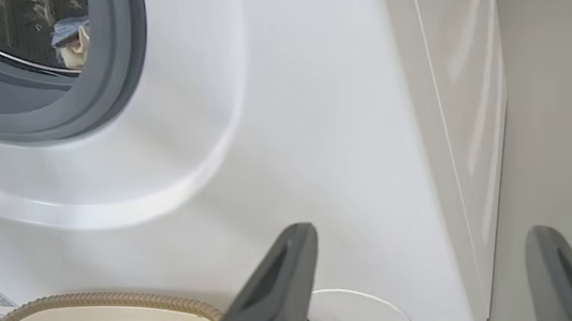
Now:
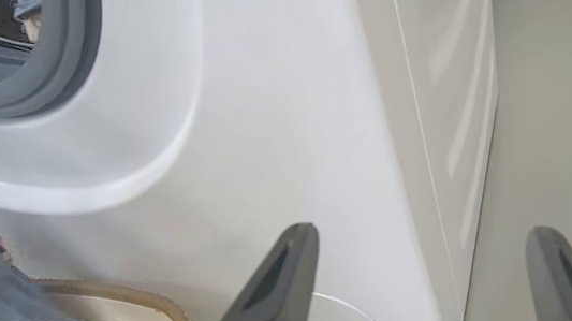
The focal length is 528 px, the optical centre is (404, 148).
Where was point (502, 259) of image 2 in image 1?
[523, 252]
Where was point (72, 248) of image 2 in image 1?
[118, 261]
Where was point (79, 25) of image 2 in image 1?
[126, 49]
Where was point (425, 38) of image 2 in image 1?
[443, 43]
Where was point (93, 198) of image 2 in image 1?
[136, 211]
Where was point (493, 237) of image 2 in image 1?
[512, 232]
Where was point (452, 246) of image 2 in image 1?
[476, 240]
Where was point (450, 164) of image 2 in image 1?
[470, 162]
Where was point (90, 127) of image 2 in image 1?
[133, 144]
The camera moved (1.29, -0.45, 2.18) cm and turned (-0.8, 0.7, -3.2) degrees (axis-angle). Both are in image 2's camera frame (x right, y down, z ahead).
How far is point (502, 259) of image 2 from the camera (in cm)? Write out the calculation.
Same point in image 1: (523, 252)
Lens distortion: small
Corrected for the turn = (523, 252) rotated by (0.8, -0.7, 3.2) degrees = (510, 250)
Shift in y = 250 − 259 = -9 px, too small to triangulate
Estimated depth ≈ 54.5 cm
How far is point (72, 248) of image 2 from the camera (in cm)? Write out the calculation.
Same point in image 1: (118, 261)
Lens distortion: too large to triangulate
Estimated depth ≈ 44.2 cm
